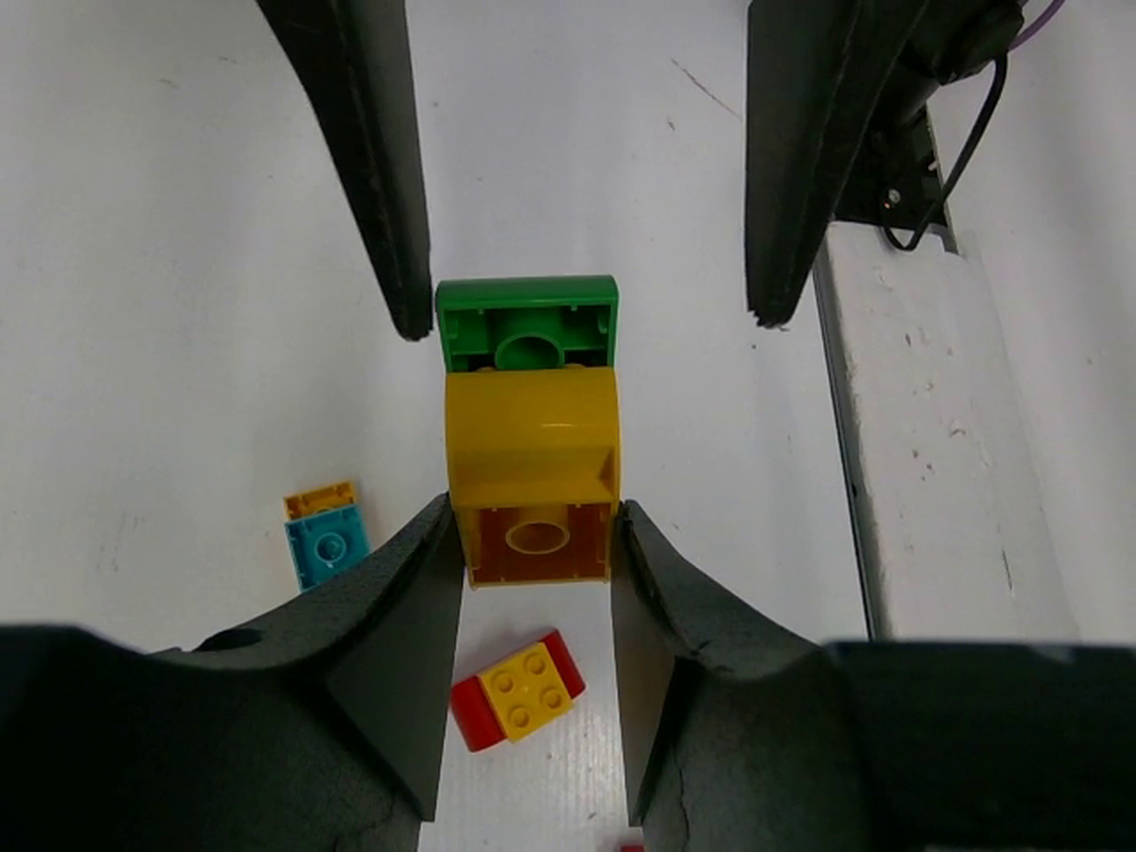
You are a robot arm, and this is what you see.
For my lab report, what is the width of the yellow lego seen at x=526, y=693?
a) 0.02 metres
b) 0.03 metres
b)
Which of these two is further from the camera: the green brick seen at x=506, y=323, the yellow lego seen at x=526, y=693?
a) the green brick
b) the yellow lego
b)
